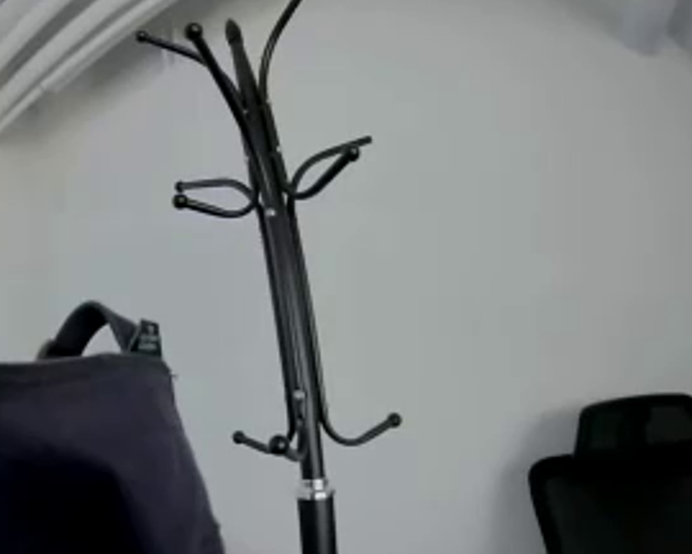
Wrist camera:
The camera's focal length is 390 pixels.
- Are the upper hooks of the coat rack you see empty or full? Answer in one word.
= Empty
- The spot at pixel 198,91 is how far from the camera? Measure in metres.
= 1.54
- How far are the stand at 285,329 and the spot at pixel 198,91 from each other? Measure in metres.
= 1.42
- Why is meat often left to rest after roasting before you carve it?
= Resting helps the meat keep more of its juices when it is cut.
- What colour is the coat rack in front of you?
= The coat rack is black.
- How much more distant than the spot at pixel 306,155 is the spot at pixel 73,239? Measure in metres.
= 0.21
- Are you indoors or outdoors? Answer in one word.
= Indoors
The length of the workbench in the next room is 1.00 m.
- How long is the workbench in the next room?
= The workbench in the next room is 1.00 m long.
